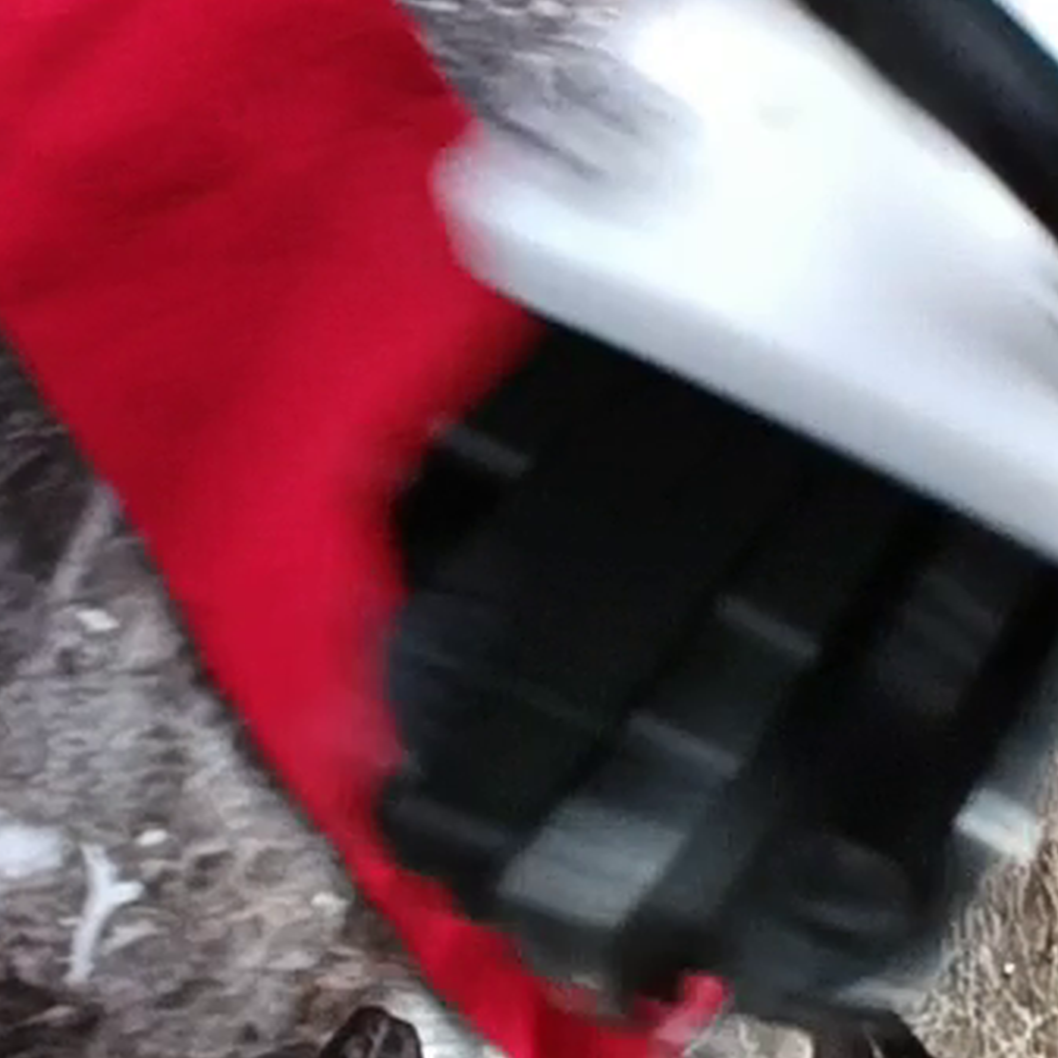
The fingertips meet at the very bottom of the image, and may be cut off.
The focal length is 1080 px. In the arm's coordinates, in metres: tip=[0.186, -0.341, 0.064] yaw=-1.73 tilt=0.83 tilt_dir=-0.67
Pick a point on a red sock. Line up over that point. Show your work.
Red sock: pixel (164, 111)
Going straight down, the gripper lands at: (454, 971)
Offset right in the image ≈ -0.046 m
Offset up in the image ≈ 0.113 m
Image right, in the arm's axes = (cos(yaw), sin(yaw)) = (cos(-1.73), sin(-1.73)) = (-0.159, -0.987)
Image up, in the arm's axes = (-sin(yaw), cos(yaw)) = (0.987, -0.159)
Move = offset right × image right + offset up × image up = -0.046 × (-0.159, -0.987) + 0.113 × (0.987, -0.159) = (0.119, 0.027) m
Target = tip + move = (0.186, -0.341) + (0.119, 0.027) = (0.305, -0.314) m
Distance to move = √(0.119² + 0.027²) = 0.122 m
Lined up already (within 0.02 m)? 0.122 ≥ 0.02, so no
